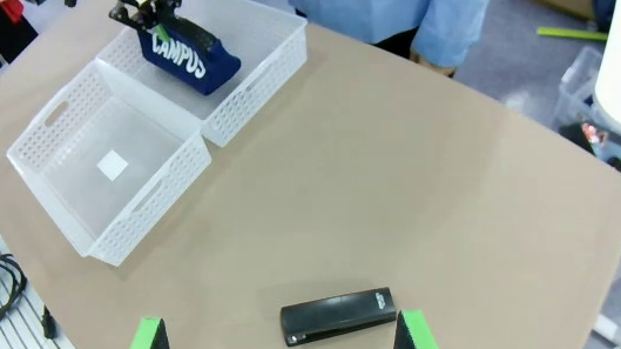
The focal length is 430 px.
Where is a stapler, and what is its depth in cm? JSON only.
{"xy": [338, 316], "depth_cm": 40.2}
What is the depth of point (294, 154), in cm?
54.7
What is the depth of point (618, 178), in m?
0.421
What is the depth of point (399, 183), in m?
0.494
